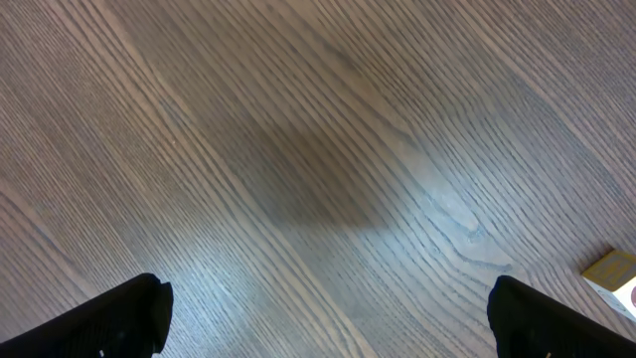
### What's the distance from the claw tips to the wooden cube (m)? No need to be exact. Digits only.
0.23

